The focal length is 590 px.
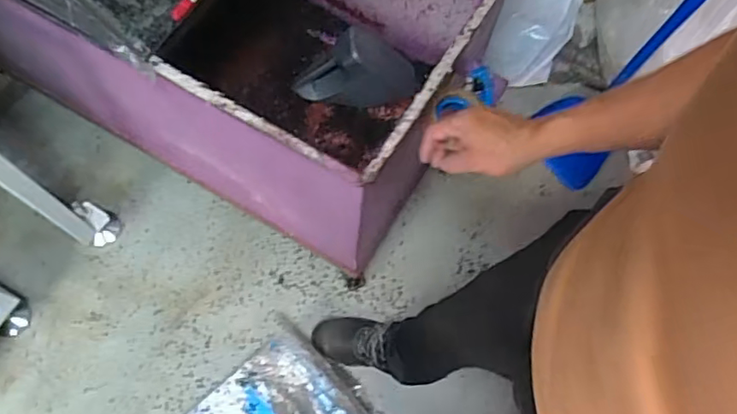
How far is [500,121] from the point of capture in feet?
2.15

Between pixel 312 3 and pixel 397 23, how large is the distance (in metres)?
0.26

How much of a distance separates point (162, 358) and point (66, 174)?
22.98 inches

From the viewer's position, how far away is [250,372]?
130.4 centimetres

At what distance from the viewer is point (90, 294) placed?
150.8cm

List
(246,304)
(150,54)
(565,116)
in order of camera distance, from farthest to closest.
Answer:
(246,304) > (150,54) > (565,116)

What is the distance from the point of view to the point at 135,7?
91.1 cm

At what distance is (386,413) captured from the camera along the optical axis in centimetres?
142.2

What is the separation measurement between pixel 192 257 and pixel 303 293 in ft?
1.01

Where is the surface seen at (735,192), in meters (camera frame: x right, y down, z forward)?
(0.156, -0.006, 0.250)

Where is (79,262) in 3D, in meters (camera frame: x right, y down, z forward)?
(-0.756, 0.144, 1.537)

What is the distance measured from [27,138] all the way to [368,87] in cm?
95.6

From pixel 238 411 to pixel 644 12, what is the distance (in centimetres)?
134.0

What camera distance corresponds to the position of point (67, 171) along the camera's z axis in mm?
1607

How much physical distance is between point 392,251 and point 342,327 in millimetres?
233

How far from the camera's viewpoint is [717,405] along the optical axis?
0.789ft

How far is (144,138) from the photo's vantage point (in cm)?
137.6

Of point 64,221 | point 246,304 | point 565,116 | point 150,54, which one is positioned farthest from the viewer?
point 246,304

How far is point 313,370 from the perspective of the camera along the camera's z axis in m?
1.30

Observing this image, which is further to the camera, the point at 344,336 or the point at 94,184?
the point at 94,184

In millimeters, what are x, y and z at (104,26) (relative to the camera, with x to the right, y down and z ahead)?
(-410, -281, 912)
